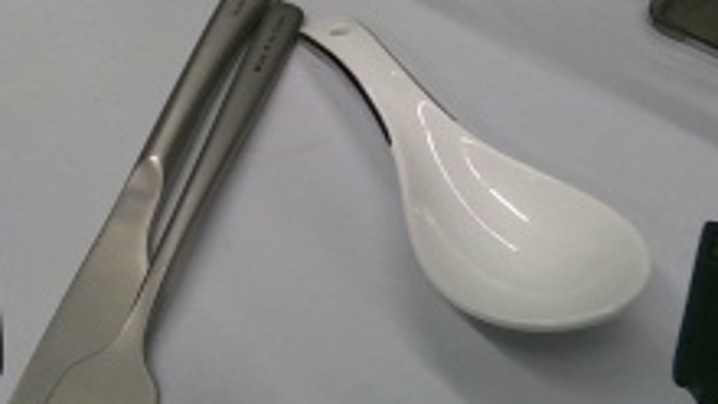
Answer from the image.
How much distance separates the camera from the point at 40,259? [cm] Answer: 17.3 centimetres
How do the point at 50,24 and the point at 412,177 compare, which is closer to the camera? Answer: The point at 412,177
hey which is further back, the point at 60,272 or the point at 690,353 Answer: The point at 60,272
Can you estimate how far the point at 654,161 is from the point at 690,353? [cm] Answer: 10.1 centimetres
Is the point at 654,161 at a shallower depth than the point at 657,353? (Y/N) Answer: N
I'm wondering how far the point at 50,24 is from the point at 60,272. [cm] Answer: 11.4 centimetres
